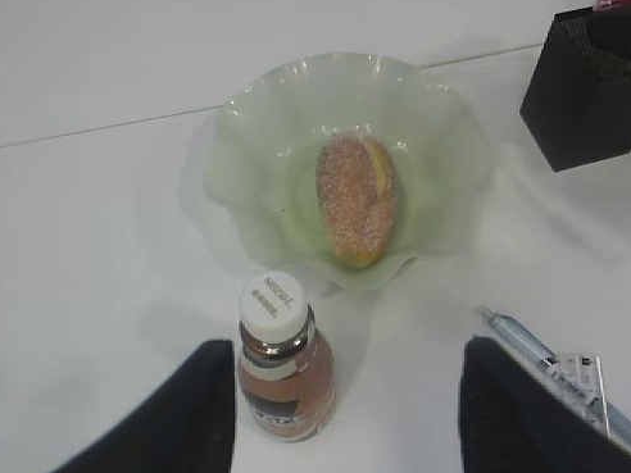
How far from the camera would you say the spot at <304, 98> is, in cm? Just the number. 53.6
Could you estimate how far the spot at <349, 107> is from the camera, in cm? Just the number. 54.5
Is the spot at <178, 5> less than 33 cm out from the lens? no
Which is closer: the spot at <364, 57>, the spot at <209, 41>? spot at <364, 57>
